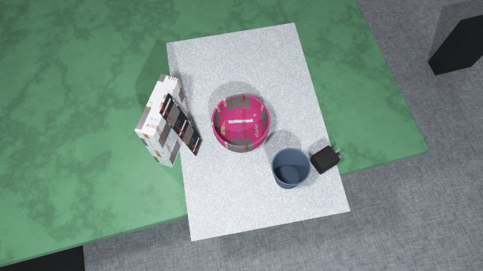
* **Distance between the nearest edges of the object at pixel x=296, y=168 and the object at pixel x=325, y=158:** 3 cm
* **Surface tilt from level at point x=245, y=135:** 0°
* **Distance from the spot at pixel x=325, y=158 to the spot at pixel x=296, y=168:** 7 cm
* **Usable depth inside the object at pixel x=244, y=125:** 6 cm
